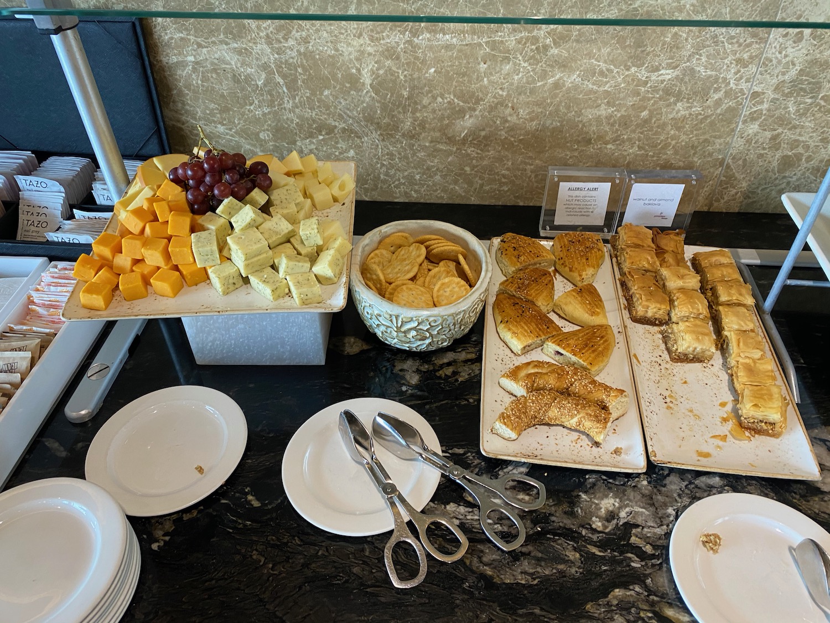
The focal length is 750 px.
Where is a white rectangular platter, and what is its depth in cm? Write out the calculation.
Position in the image: (235, 298)
Endpoints: (66, 318), (349, 238)
Size in pixels = √((349 − 66)² + (318 − 238)²) = 294 px
Actual size ≈ 32.7 cm
Distance = focal length × actual size ÷ size in pixels = 750 × 32.7 ÷ 294 = 83.4 cm
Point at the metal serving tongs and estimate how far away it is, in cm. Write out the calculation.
Position in the image: (392, 497)
Endpoints: (340, 412), (425, 575)
Size in pixels = √((425 − 340)² + (575 − 412)²) = 184 px
Actual size ≈ 19.5 cm
Distance = focal length × actual size ÷ size in pixels = 750 × 19.5 ÷ 184 = 79.5 cm
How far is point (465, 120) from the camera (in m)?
1.128
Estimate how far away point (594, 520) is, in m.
0.796
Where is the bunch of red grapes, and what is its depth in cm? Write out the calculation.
Position in the image: (218, 179)
Endpoints: (171, 181), (267, 174)
Size in pixels = √((267 − 171)² + (181 − 174)²) = 96 px
Actual size ≈ 11.4 cm
Distance = focal length × actual size ÷ size in pixels = 750 × 11.4 ÷ 96 = 89.1 cm
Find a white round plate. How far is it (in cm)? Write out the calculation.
Position in the image: (348, 479)
Endpoints: (282, 481), (440, 451)
Size in pixels = √((440 − 282)² + (481 − 451)²) = 161 px
Actual size ≈ 17.3 cm
Distance = focal length × actual size ÷ size in pixels = 750 × 17.3 ÷ 161 = 80.6 cm
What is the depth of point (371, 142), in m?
1.166
